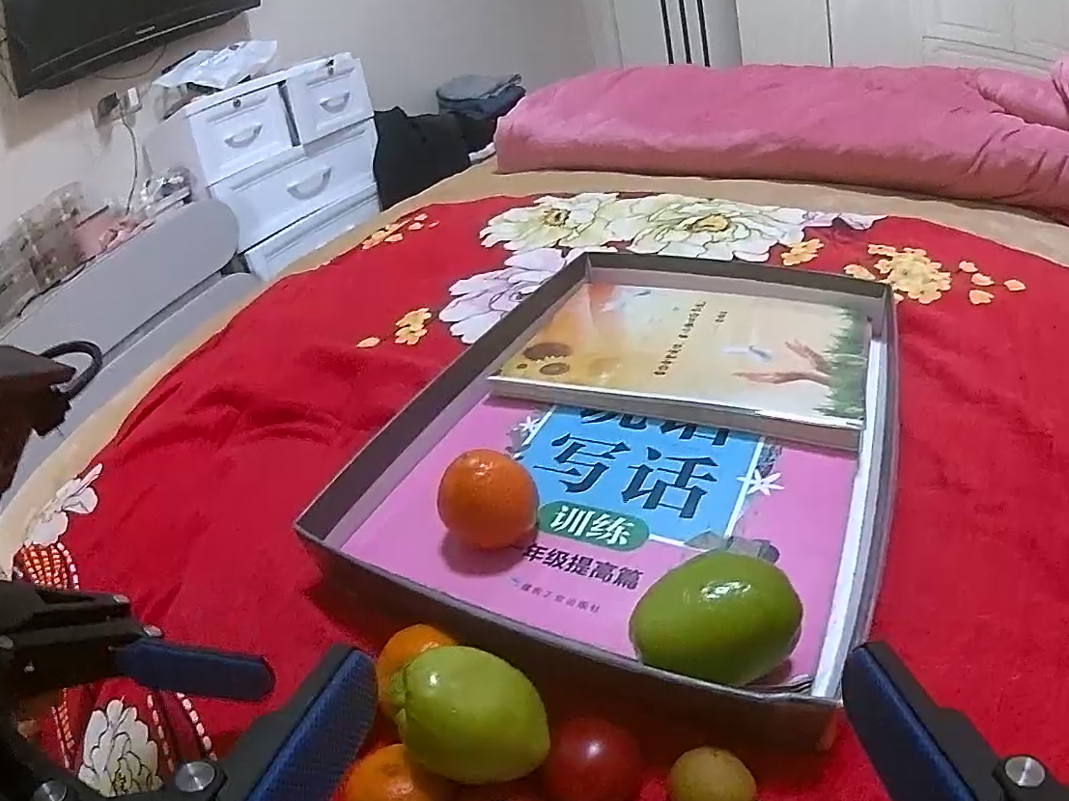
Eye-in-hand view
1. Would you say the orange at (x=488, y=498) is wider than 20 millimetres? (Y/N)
Y
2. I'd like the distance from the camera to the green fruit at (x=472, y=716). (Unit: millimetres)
149 millimetres
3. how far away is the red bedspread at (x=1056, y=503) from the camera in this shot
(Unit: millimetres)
220 millimetres
